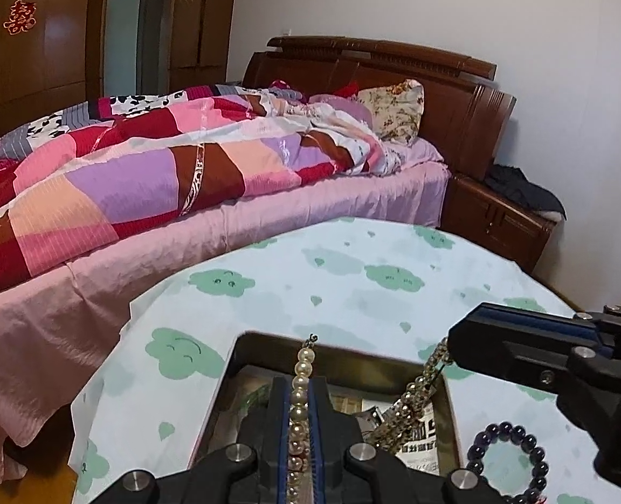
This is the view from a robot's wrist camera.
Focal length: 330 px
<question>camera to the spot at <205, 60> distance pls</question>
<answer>278.7 cm.</answer>
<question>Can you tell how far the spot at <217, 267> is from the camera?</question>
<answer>33.8 cm.</answer>
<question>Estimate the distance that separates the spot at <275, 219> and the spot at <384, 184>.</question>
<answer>50.4 cm.</answer>
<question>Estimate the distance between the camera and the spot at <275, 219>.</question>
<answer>85.0 cm.</answer>
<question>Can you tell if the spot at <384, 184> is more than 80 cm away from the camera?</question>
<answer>Yes.</answer>
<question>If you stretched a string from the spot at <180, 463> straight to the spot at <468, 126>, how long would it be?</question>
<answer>167.6 cm.</answer>
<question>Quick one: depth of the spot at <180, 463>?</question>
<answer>15.9 cm.</answer>
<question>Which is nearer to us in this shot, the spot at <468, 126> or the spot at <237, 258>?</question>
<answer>The spot at <237, 258>.</answer>
